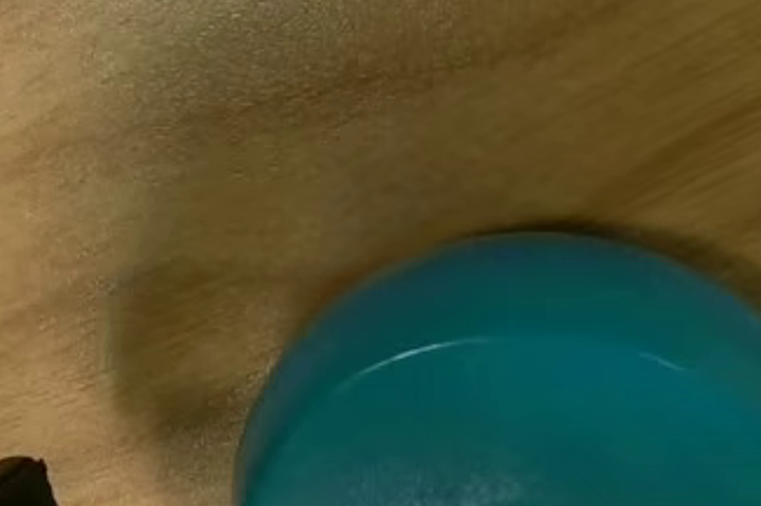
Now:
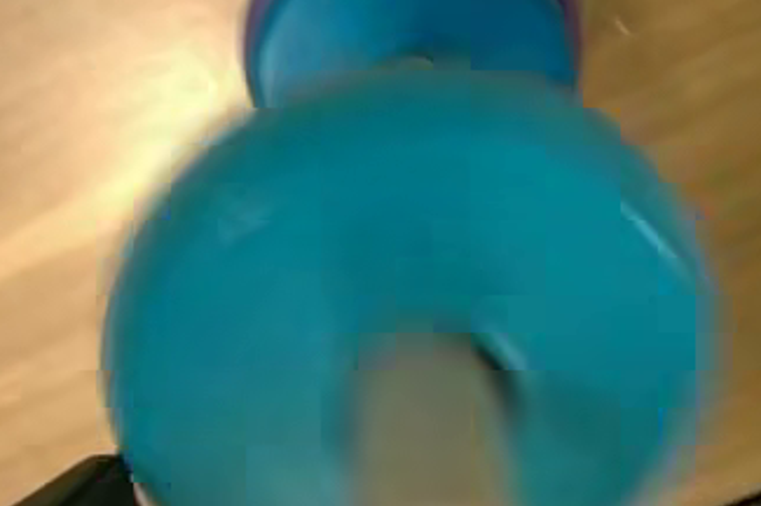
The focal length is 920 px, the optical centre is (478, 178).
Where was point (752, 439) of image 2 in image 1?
out of view
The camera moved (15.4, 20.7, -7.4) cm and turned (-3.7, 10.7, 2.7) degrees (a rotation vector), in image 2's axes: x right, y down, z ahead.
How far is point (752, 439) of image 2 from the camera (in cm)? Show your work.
In image 1: out of view, so can't triangulate
Depth: about 29.5 cm
